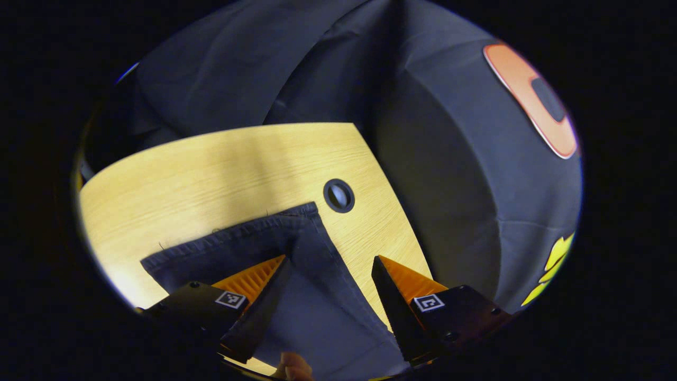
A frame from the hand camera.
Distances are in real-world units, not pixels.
Q1. How far is the spot at pixel 392,237 located from the spot at pixel 220,244? No need to be exact. Use a full sentence.
A1. Measured in 3D, the distance from the spot at pixel 392,237 to the spot at pixel 220,244 is 34 cm.

Q2. The spot at pixel 278,160 is further than the spot at pixel 322,269 by how much? No need to be exact. Use a full sentence.
A2. Compared with the spot at pixel 322,269, the spot at pixel 278,160 is farther from the lens by 4 cm.

Q3. Which sits in front relative to the camera, the spot at pixel 220,244 or the spot at pixel 426,140? Use a full sentence.
A3. Of the spot at pixel 220,244 and the spot at pixel 426,140, the lower depth value goes to the spot at pixel 220,244.

Q4. Quick one: depth of the spot at pixel 392,237? No need to be exact. Use a full sentence.
A4. The z-distance from the camera to the spot at pixel 392,237 is 37 cm.

